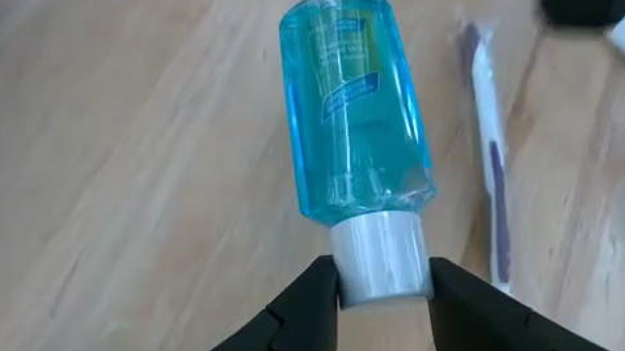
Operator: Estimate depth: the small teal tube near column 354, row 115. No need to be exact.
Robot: 11 cm
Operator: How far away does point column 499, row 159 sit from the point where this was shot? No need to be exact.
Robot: 18 cm
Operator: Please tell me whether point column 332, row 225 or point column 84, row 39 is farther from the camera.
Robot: point column 84, row 39
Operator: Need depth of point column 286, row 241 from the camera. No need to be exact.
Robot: 16 cm
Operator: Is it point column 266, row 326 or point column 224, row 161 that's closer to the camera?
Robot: point column 266, row 326
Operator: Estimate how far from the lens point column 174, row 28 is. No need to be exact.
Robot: 17 cm
